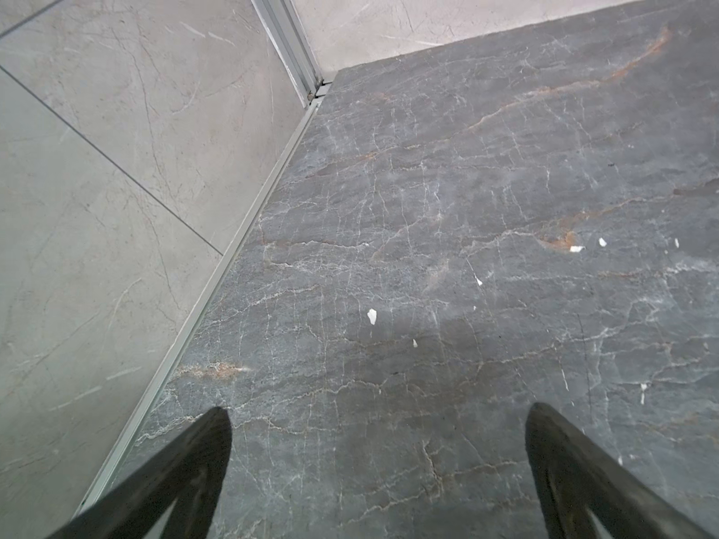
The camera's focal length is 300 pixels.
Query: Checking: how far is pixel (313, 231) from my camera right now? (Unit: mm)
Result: 266mm.
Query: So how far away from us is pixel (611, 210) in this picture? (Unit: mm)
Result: Somewhere near 174mm.
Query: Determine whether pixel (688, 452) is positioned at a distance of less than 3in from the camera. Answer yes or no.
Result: No
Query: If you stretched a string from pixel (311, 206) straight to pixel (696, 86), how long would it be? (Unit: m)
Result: It comes to 0.303m.
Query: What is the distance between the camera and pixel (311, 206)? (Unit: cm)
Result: Estimated at 28.5cm.
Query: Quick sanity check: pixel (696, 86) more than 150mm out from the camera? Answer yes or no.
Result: Yes
